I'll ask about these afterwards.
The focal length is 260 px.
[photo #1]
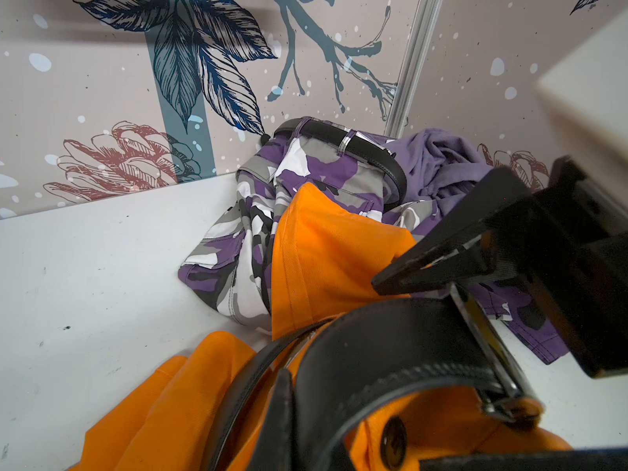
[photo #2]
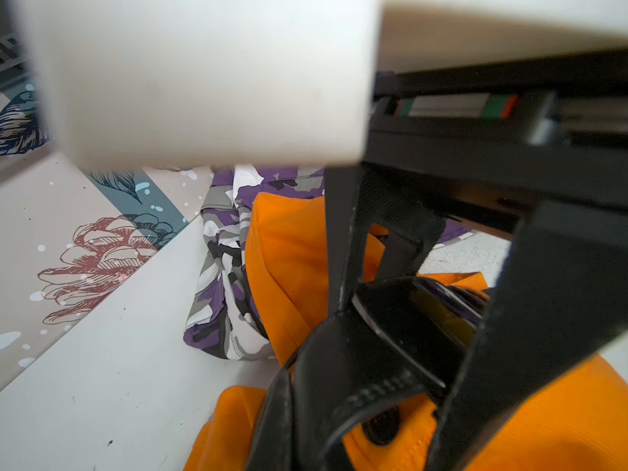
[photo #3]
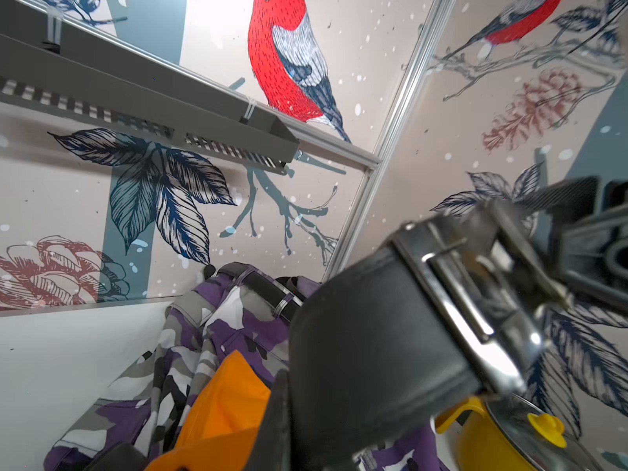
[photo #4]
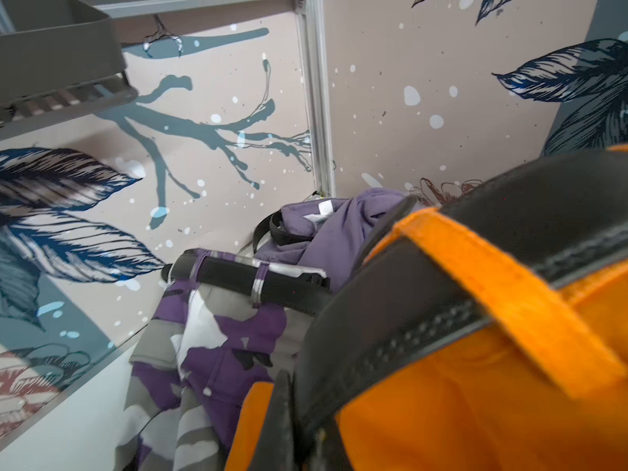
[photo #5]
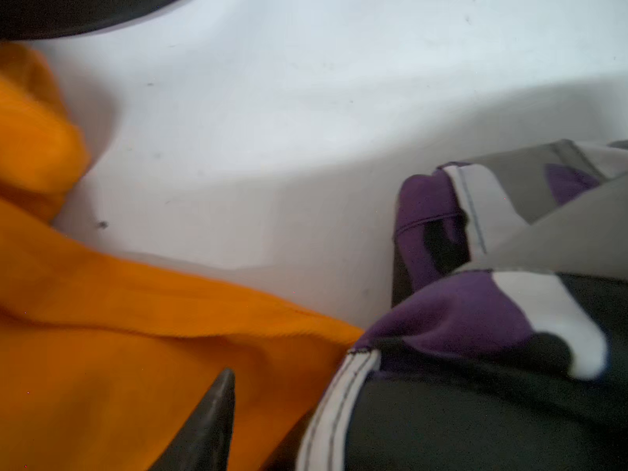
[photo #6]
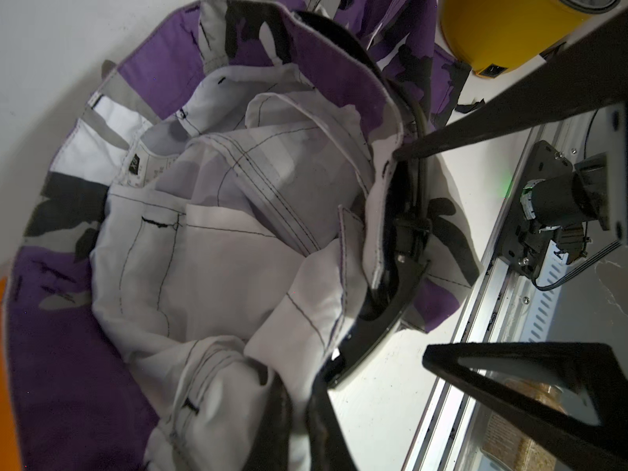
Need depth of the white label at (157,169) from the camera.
191 mm
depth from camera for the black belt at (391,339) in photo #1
77 mm
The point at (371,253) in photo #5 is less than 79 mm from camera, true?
No
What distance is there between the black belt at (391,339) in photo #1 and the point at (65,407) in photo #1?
324 mm
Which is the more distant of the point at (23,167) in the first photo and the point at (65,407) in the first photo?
The point at (23,167) in the first photo
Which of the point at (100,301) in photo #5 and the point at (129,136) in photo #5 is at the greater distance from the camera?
The point at (129,136) in photo #5
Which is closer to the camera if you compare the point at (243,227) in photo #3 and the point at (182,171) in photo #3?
The point at (182,171) in photo #3
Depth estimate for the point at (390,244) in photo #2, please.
126 mm
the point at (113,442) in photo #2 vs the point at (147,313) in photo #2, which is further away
The point at (147,313) in photo #2
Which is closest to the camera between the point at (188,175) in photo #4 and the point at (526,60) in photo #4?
The point at (526,60) in photo #4
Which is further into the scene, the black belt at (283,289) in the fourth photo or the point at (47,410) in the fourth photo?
The point at (47,410) in the fourth photo
